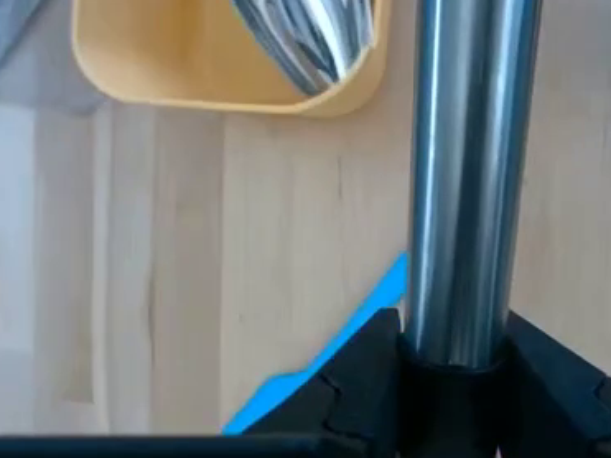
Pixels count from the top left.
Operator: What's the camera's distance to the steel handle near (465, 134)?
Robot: 2.8 in
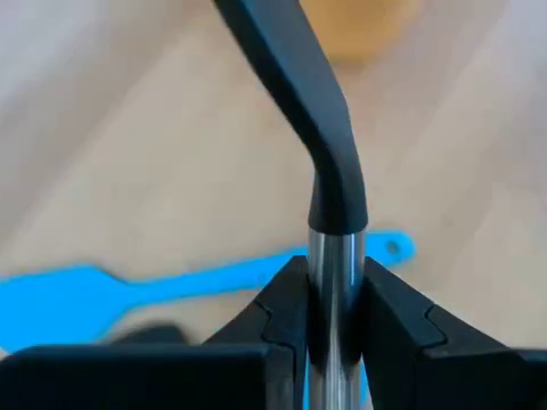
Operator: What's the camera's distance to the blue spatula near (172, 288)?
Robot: 7.3 in
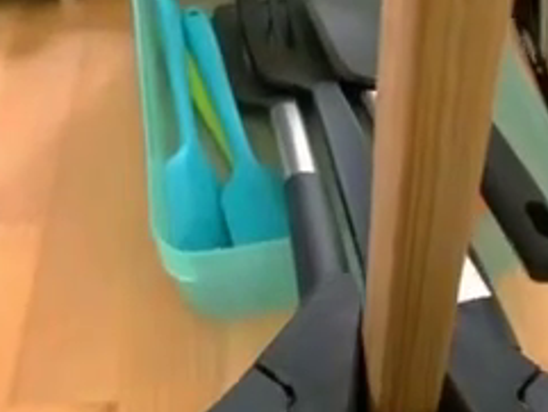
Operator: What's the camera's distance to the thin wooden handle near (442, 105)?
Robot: 2.3 in
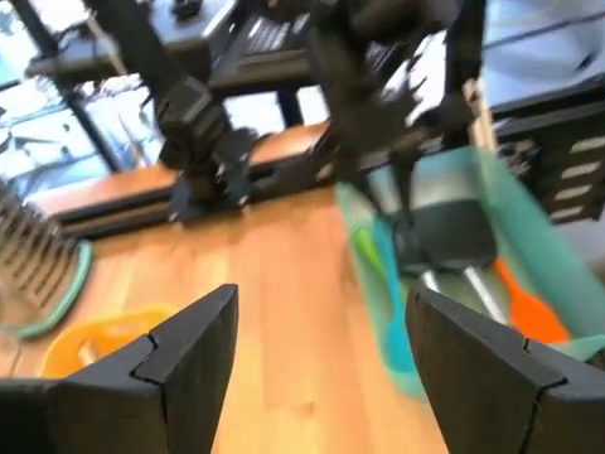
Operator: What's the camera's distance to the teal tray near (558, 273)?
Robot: 15.3 in
